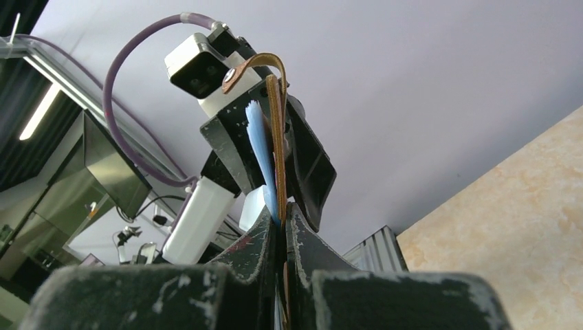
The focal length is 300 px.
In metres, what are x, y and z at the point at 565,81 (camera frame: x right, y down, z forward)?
(0.553, -0.173, 0.593)

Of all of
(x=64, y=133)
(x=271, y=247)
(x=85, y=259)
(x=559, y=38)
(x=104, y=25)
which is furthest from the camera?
(x=64, y=133)

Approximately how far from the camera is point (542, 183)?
0.510 m

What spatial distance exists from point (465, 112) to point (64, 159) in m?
4.700

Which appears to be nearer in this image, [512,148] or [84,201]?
[512,148]

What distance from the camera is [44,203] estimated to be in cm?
398.1

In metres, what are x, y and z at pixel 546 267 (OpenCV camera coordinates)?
(0.359, 0.141, 0.413)

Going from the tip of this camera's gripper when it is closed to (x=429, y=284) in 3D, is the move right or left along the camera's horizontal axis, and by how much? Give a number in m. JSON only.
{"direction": "right", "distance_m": 0.019}

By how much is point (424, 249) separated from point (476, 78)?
1.223 feet

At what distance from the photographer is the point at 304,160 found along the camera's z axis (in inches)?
9.90

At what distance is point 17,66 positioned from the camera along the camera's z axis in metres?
2.543

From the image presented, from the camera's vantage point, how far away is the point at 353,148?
70.2 centimetres

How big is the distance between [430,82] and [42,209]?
5.033 meters

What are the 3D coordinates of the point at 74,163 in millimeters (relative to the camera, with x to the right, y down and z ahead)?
(-2905, -51, 3935)

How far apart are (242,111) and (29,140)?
433.5cm

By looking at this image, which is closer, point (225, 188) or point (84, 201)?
point (225, 188)

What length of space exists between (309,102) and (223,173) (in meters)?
0.350

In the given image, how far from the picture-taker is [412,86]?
0.633 m

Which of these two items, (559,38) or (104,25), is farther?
(104,25)

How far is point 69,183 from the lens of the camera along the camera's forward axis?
13.003 feet

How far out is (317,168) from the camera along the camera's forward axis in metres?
0.256

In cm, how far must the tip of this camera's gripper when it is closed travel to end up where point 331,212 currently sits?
64.4

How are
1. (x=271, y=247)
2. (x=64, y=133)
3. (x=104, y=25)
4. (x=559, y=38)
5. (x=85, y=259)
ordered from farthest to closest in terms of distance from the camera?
1. (x=64, y=133)
2. (x=85, y=259)
3. (x=104, y=25)
4. (x=559, y=38)
5. (x=271, y=247)

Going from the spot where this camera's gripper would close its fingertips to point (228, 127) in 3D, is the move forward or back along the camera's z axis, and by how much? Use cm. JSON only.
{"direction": "forward", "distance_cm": 10.4}

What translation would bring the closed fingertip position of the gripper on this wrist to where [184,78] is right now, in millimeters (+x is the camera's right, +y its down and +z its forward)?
(-83, -92, 90)

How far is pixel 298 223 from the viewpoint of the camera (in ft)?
0.365

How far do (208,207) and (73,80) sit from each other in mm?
562
